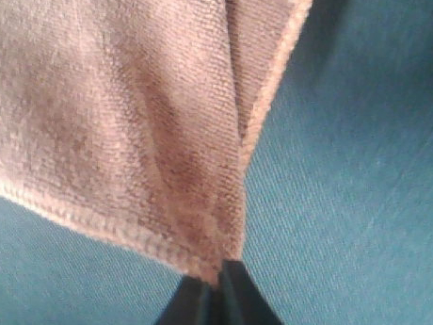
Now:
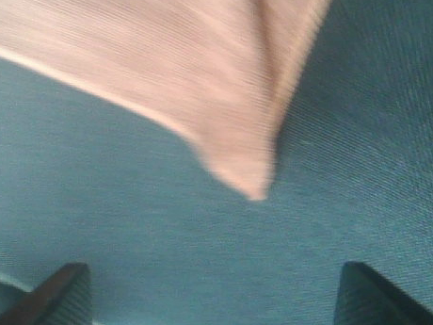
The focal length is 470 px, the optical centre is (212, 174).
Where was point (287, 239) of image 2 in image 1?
[259, 281]
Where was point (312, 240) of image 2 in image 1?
[285, 282]
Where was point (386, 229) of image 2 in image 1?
[360, 271]
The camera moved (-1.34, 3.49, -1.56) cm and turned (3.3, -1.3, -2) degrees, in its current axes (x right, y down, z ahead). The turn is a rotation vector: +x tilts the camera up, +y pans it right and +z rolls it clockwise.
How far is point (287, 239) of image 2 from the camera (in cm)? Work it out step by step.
Same point in image 1: (259, 281)
Lens distortion: small
With the camera's turn undone = (259, 281) rotated by (-3.3, 1.3, 2) degrees = (266, 312)
Parallax in y = 312 - 239 = 73 px
Pixels from centre = 312 - 174 = 138 px
Depth = (focal length * move down - pixels from centre * move ahead) / parallax = (470 * 3.49 - 138 * (-1.56)) / 73 = (1640.3 - (-215.28)) / 73 = 1855.58 / 73 = 25.4 cm
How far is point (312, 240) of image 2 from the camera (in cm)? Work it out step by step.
Same point in image 1: (285, 282)
Lens distortion: small
With the camera's turn undone = (285, 282) rotated by (-3.3, 1.3, 2) degrees = (293, 314)
Parallax in y = 314 - 240 = 74 px
Pixels from centre = 314 - 174 = 140 px
Depth = (focal length * move down - pixels from centre * move ahead) / parallax = (470 * 3.49 - 140 * (-1.56)) / 74 = (1640.3 - (-218.4)) / 74 = 1858.7 / 74 = 25.1 cm
